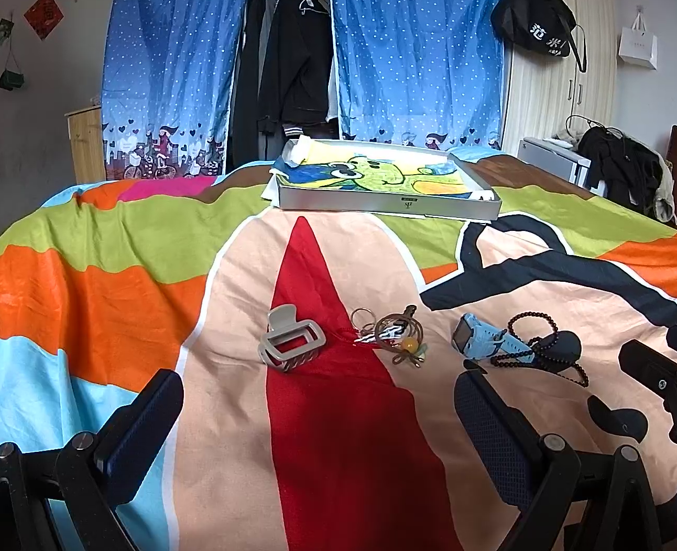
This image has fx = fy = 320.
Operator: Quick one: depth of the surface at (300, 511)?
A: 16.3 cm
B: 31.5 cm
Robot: A
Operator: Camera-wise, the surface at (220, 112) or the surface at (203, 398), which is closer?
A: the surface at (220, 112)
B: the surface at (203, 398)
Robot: B
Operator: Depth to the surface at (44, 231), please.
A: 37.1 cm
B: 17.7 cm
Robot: A
